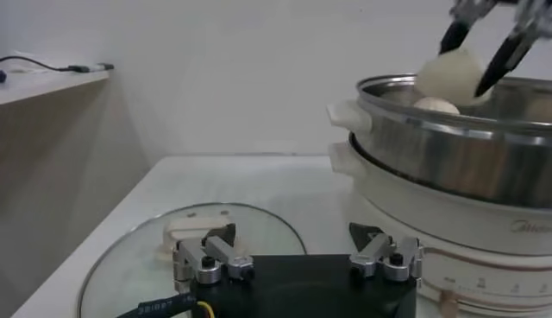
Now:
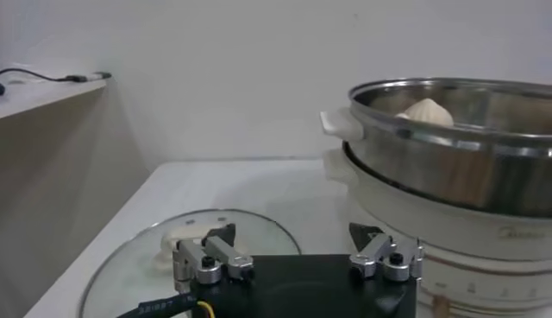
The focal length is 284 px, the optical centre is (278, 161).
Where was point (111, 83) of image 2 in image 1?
[114, 74]
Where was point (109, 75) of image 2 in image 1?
[112, 67]
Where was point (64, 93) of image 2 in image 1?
[65, 83]
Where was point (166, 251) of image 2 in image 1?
[168, 242]
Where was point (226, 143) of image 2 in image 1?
[228, 137]
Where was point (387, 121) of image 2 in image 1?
[396, 110]
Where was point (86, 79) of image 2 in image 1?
[89, 70]
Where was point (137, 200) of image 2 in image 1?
[138, 193]
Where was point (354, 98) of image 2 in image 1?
[363, 89]
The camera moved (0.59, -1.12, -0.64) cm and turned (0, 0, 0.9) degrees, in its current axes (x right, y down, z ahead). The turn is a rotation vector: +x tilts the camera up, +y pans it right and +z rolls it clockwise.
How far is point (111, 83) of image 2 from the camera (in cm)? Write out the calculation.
Match in image 1: (114, 74)
Lens distortion: small
Without the rotation = (114, 74) rotated by (0, 0, -0.9) degrees = (113, 77)
Disparity in y = 77 − 83 = -6 px, too small to triangulate
Depth ≈ 63.9 cm
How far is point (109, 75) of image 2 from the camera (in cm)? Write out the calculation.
Match in image 1: (112, 67)
Lens distortion: small
Without the rotation = (112, 67) rotated by (0, 0, -0.9) degrees = (111, 70)
Disparity in y = 70 − 75 = -5 px, too small to triangulate
Depth ≈ 63.2 cm
